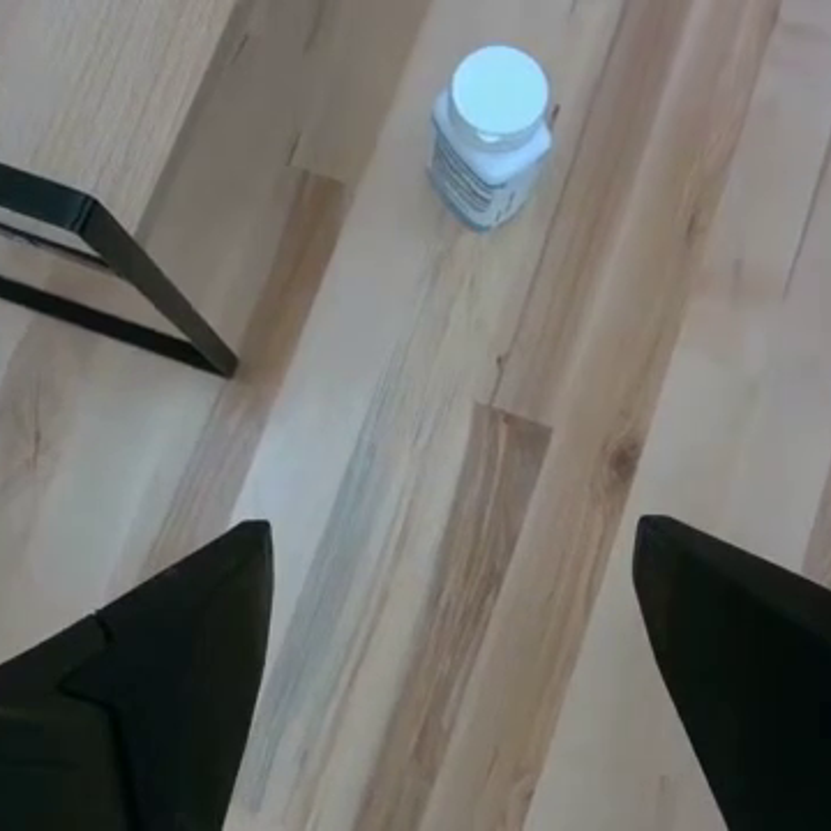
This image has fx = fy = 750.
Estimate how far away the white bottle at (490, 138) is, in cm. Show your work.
Physical span ≈ 4.8 cm
Edges: (437, 138), (550, 138)
Span in the image = 550 − 437 = 113 px
Depth = focal length × physical span ÷ span in the image = 750 × 4.8 ÷ 113 = 31.9 cm
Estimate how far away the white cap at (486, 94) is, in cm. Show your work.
Physical span ≈ 3.9 cm
Edges: (451, 94), (548, 94)
Span in the image = 548 − 451 = 97 px
Depth = focal length × physical span ÷ span in the image = 750 × 3.9 ÷ 97 = 30.2 cm
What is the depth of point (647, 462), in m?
0.36
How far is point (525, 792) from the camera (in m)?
0.34
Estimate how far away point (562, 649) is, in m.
0.35
